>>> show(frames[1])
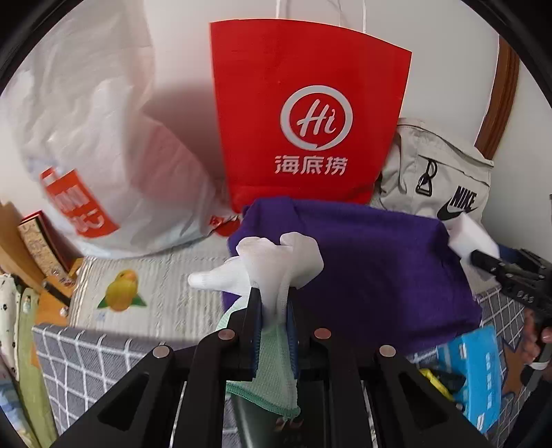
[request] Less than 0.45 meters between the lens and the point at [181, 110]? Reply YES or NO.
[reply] YES
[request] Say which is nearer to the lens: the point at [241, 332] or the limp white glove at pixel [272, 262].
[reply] the point at [241, 332]
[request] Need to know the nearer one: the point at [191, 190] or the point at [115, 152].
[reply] the point at [115, 152]
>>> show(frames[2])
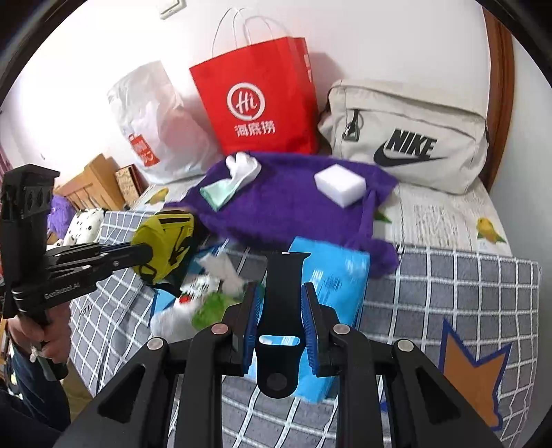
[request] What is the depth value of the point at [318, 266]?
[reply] 0.206 meters
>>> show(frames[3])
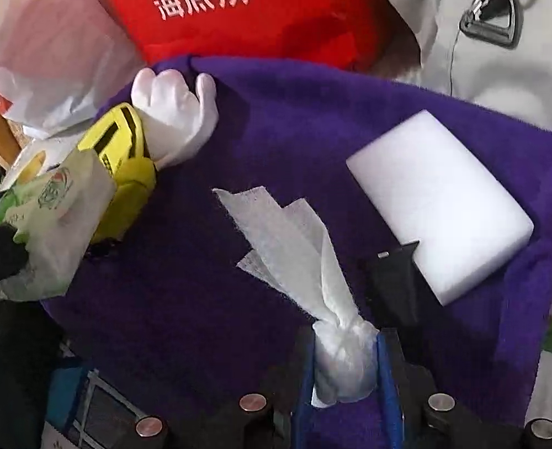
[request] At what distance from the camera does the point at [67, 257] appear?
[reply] 0.107 meters
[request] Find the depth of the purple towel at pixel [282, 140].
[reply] 0.218 meters
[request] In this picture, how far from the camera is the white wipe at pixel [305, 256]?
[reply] 0.129 meters
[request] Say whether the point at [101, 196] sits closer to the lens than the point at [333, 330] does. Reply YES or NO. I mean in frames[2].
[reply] NO
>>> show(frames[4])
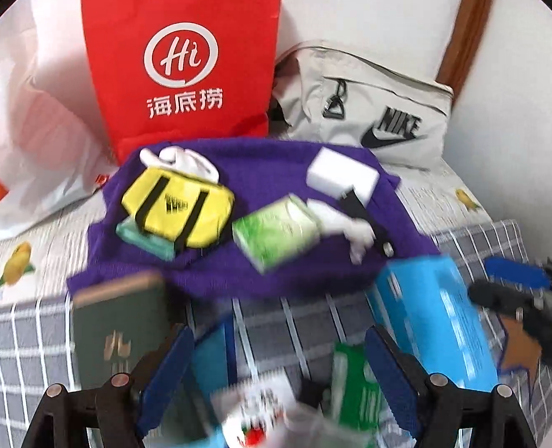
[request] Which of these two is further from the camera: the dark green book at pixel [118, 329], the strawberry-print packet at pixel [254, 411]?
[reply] the strawberry-print packet
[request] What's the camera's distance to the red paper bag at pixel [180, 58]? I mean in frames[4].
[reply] 0.236 meters
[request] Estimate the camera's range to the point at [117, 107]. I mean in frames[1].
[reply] 0.110 meters
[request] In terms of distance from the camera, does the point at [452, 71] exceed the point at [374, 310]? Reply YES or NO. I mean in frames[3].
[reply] YES
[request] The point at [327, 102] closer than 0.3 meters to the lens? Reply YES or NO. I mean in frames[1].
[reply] YES
